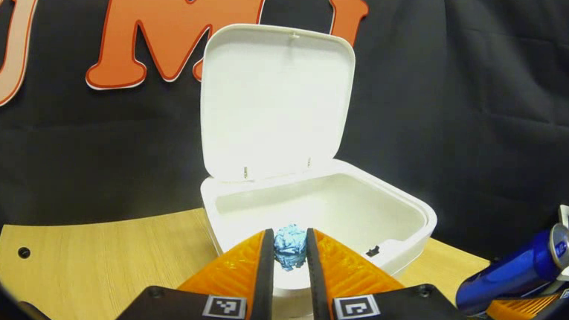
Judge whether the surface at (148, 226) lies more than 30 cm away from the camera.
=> yes
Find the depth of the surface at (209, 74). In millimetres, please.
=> 220 mm
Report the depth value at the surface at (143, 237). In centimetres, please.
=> 47.9 cm
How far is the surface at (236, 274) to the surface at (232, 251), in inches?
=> 0.9 in
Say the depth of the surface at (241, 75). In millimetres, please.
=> 236 mm
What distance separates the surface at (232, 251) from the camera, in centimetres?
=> 11.7 cm
